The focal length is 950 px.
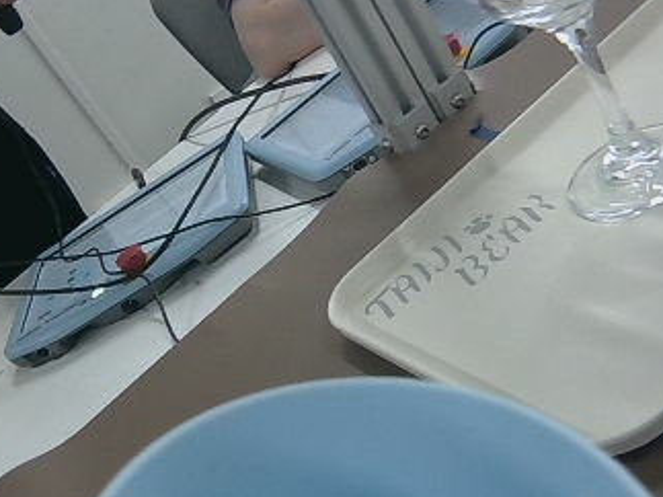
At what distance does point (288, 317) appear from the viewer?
1.785ft

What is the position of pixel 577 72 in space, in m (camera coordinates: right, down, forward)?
(0.144, -0.103, 0.563)

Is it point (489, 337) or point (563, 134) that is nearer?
point (489, 337)

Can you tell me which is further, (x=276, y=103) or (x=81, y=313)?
(x=276, y=103)

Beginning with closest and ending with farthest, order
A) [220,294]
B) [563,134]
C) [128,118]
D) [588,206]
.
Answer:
[588,206], [563,134], [220,294], [128,118]

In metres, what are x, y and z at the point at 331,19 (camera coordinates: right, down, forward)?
(0.000, -0.138, 0.576)

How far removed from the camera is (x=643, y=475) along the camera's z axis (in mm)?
332

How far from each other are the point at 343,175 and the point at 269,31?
0.43 m

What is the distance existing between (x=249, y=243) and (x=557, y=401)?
551 millimetres

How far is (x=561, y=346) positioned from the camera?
40.1 cm

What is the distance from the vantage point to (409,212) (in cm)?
56.2

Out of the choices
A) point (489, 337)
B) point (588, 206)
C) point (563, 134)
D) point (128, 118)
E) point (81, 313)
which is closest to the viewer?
point (489, 337)

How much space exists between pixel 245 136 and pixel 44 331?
30.8cm

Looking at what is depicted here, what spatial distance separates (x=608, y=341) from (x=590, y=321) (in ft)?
0.06

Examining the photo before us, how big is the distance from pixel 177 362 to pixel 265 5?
77.4 centimetres

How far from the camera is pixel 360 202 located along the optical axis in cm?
60.4

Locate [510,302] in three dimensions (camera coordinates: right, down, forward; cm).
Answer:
(8.2, 2.5, 44.2)

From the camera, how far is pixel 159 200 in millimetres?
1042

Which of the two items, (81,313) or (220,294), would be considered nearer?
(220,294)

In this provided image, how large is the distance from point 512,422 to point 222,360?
15.01 inches

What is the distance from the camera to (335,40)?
22.97 inches

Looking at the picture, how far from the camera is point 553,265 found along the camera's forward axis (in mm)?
448

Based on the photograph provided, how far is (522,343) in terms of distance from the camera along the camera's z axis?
416mm
